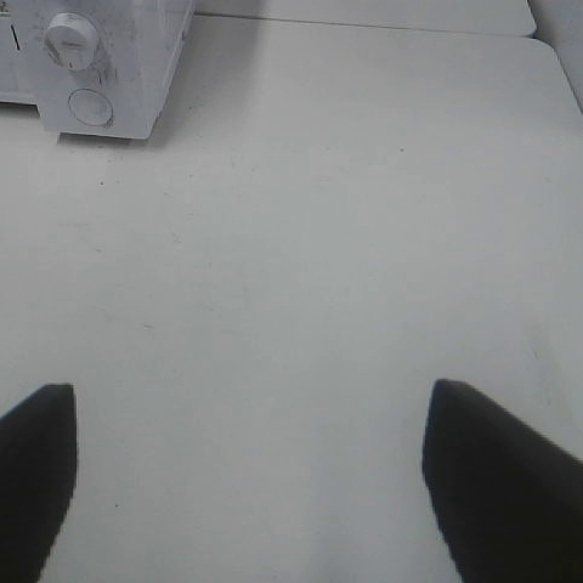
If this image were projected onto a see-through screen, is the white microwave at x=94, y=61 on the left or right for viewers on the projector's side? left
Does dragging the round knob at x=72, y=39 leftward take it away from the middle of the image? yes
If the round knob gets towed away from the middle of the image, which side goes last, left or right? right
